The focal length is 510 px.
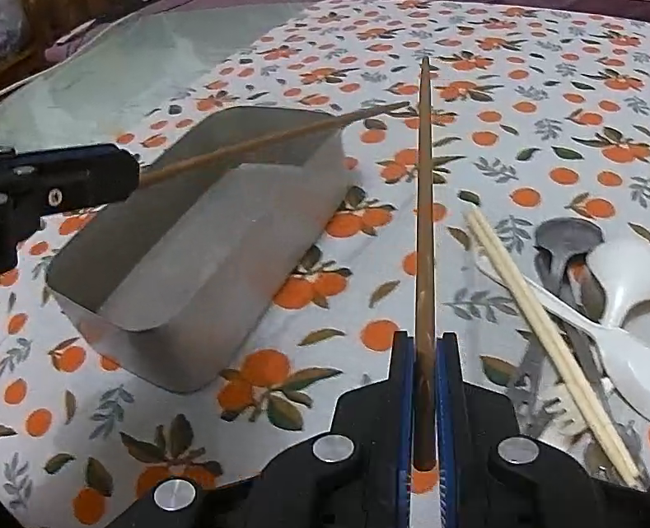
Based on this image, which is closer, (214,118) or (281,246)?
(281,246)

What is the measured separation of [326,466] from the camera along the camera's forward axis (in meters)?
0.073

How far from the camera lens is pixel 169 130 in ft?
1.677

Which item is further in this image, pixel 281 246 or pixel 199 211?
pixel 199 211

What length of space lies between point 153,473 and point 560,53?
0.558 m

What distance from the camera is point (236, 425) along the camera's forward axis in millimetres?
247

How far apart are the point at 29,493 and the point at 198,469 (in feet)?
0.368

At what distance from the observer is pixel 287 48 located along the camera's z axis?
0.631m

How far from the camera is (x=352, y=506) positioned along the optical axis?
0.228 ft

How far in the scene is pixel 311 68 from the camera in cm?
55.9

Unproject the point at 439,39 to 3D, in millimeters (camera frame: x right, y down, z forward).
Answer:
(135, -279, 574)

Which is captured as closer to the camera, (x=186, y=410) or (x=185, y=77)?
(x=186, y=410)

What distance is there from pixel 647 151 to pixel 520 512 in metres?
0.379

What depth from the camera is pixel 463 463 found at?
0.073 meters

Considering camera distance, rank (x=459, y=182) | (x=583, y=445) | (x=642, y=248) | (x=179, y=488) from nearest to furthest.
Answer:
(x=179, y=488)
(x=583, y=445)
(x=642, y=248)
(x=459, y=182)

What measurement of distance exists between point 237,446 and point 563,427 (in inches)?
6.07

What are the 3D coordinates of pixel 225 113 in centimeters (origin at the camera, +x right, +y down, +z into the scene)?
(-8.3, -11.8, 39.1)

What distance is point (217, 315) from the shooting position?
0.852 ft

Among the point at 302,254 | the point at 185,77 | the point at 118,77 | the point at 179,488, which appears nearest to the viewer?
the point at 179,488

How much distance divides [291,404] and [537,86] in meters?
0.385

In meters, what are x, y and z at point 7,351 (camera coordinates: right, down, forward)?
(-0.235, 0.066, 0.316)

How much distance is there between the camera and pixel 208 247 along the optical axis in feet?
1.149

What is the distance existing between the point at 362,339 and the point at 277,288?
6.5cm
